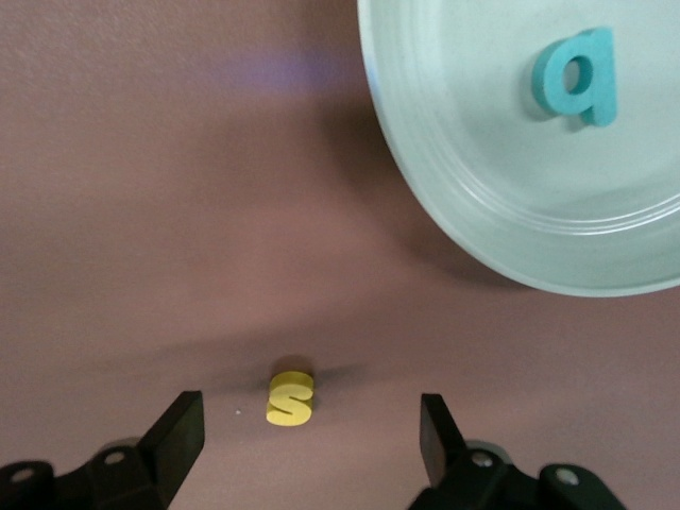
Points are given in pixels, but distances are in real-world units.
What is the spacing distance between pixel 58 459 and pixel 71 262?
3.90 inches

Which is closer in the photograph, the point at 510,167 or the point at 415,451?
the point at 510,167

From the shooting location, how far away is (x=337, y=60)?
13.3 centimetres

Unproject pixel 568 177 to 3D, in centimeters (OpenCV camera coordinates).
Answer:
(8.6, -3.0, 15.5)

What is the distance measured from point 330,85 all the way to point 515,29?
2.48 inches

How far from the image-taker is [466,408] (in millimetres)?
201

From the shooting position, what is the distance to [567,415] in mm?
211

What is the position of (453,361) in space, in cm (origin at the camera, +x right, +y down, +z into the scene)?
(5.1, 4.8, 18.8)

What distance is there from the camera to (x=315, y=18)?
128 millimetres

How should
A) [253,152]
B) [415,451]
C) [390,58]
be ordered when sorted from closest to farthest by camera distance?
[390,58]
[253,152]
[415,451]

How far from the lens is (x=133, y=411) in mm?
178

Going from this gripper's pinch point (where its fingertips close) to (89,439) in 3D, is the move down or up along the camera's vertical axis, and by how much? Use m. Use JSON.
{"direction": "down", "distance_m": 0.021}

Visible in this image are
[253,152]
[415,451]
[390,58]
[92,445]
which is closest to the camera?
[390,58]

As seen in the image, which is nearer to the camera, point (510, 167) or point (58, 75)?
point (58, 75)

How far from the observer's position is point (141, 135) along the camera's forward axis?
0.136 m

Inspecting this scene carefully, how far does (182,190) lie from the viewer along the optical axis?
14.4 centimetres

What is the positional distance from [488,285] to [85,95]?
0.535 feet

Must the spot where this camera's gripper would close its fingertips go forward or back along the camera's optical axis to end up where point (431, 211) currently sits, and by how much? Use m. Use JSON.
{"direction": "back", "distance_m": 0.038}

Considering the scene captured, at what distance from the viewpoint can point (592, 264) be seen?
6.12 inches

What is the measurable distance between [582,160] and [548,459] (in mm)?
164

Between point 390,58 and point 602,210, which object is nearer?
point 390,58

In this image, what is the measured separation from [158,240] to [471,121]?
11.9 cm

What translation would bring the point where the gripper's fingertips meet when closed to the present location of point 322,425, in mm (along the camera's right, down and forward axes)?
(1, 20, 30)

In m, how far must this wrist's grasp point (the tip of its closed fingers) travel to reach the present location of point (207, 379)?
0.049

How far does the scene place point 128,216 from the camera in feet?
0.477

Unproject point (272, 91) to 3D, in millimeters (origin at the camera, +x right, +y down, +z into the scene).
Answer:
(-23, -54, 135)

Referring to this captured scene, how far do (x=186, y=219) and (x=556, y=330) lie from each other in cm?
16.7
